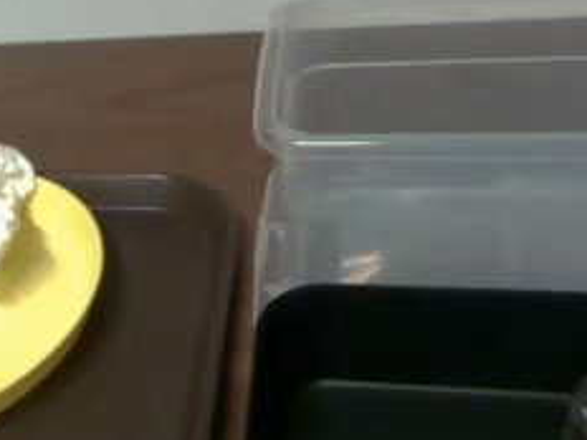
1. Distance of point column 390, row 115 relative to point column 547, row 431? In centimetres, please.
15.7
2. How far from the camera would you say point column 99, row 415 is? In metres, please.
0.314
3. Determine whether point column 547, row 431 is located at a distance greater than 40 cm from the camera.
No.
